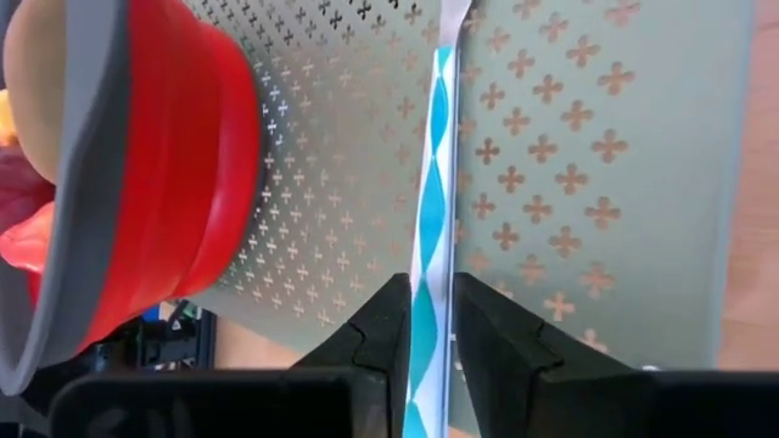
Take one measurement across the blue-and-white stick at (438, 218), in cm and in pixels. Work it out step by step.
Real size ~ 1.1 cm
Edges: (417, 217), (453, 219)
Size in pixels = sqrt((453 - 417)**2 + (219 - 217)**2) = 36 px
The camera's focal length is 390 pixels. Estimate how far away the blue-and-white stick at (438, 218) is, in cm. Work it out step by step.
Distance from the camera = focal length * real size / size in pixels = 390 * 1.1 / 36 = 11.9 cm
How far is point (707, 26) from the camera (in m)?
0.081
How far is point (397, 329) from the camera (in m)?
0.071
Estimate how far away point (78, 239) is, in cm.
10.6
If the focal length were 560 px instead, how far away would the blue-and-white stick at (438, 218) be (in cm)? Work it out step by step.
Distance from the camera = focal length * real size / size in pixels = 560 * 1.1 / 36 = 17.1 cm
